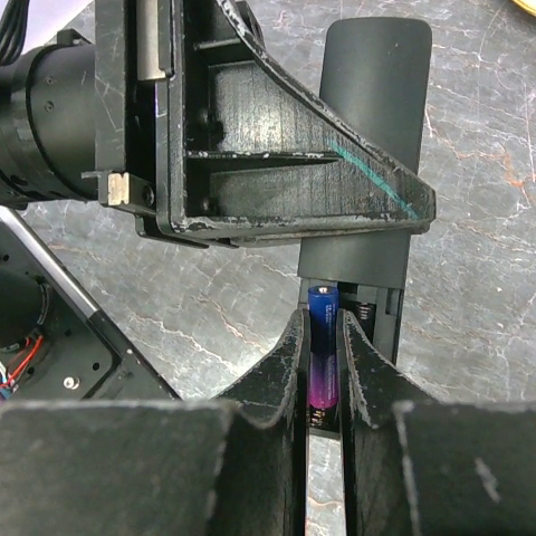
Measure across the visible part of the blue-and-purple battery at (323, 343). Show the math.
Physical span: about 4.3 cm
Edge pixels: (323, 286), (323, 409)
Apparent span = 409 - 286 = 123 px
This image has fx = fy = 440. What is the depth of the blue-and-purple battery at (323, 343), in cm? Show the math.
Depth = focal length * physical span / apparent span = 440 * 4.3 / 123 = 15.4 cm
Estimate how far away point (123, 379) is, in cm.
34.1
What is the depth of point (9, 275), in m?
0.333
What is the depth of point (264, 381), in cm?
8.9
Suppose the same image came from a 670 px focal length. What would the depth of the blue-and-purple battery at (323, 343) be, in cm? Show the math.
Depth = focal length * physical span / apparent span = 670 * 4.3 / 123 = 23.4 cm
